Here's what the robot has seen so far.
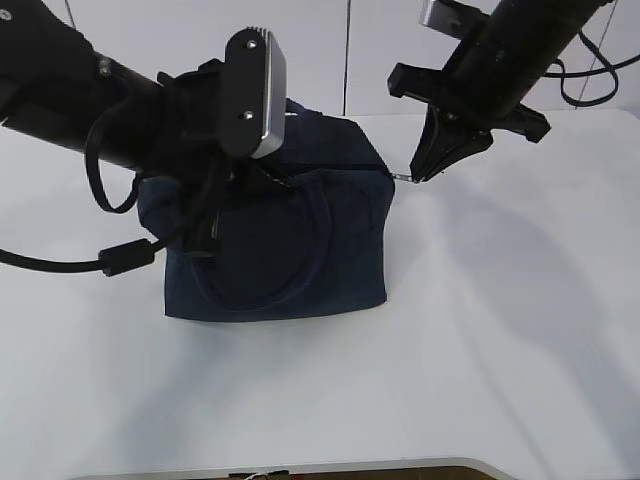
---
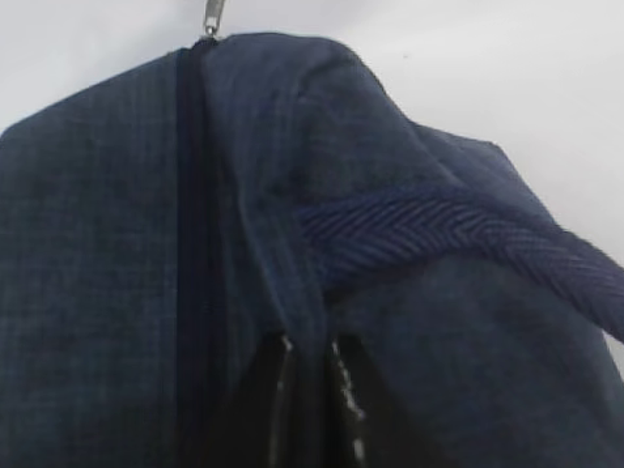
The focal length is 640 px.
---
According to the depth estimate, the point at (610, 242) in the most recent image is 236 millimeters from the camera.
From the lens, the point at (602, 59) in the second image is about 252 millimeters away.
